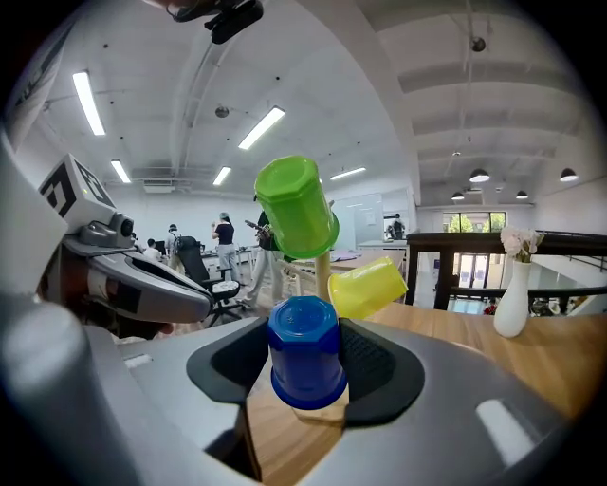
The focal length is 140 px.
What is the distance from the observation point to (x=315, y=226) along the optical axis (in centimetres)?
11.6

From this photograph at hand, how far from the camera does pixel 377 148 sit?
11.993ft

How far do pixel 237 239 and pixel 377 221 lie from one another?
5.108 metres

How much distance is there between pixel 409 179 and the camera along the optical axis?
3727mm

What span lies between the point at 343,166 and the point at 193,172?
17.087 feet

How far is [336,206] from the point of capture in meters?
5.591

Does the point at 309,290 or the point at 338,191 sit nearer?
the point at 309,290

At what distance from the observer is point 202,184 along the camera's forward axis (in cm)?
407.7

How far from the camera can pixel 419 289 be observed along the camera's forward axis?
1859 millimetres

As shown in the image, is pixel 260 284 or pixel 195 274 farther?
pixel 260 284

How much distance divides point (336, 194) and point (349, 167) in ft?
3.855

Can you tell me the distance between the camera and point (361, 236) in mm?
5036

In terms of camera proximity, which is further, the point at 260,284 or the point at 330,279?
the point at 260,284

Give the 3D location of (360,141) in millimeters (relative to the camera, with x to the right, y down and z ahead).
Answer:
(1684, -3041, 3457)

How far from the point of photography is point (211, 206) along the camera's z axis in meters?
4.476

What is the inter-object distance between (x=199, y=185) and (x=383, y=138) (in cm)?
591.9

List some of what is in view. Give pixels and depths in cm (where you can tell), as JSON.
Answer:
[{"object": "tree", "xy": [322, 276], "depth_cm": 18.3}, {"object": "blue cup", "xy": [306, 351]}]

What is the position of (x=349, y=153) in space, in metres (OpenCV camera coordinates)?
(1.513, -3.030, 4.060)
